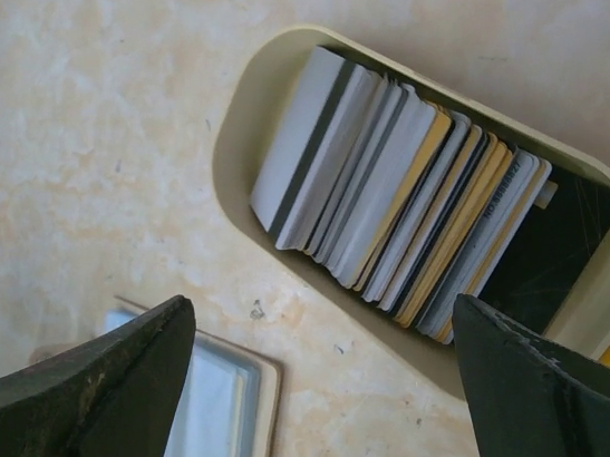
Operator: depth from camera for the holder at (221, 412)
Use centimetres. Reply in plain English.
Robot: The holder at (221, 412) sits about 28.8 cm away.
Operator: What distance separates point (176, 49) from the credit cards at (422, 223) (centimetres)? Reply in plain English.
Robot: Roughly 20.9 cm in a straight line.
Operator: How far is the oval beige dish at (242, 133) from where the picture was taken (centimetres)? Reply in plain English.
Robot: Its depth is about 24.5 cm.
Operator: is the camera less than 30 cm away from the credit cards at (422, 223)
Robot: Yep
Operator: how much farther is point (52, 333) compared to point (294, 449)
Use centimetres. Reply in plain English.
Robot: I'd say 13.5 cm.
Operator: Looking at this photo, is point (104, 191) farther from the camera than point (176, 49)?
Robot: Yep
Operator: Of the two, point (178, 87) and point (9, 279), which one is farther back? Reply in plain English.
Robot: Point (9, 279), I'd say.
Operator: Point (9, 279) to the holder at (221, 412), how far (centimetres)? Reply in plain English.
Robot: Straight line: 27.4 cm.
